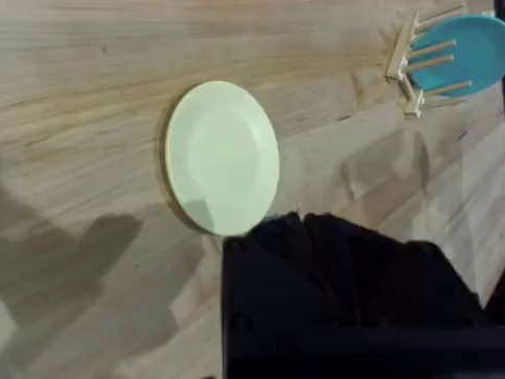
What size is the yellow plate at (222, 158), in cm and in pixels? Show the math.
Real size: about 11.5 cm
Edge pixels: (222, 81), (222, 234)
Apparent size = 234 - 81 = 153 px
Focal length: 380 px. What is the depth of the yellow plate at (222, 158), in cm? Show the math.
Depth = focal length * real size / apparent size = 380 * 11.5 / 153 = 28.6 cm
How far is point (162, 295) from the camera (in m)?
0.251
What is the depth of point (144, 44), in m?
0.252
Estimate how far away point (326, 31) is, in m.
0.401
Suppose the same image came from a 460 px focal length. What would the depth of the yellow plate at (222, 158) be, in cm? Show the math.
Depth = focal length * real size / apparent size = 460 * 11.5 / 153 = 34.6 cm
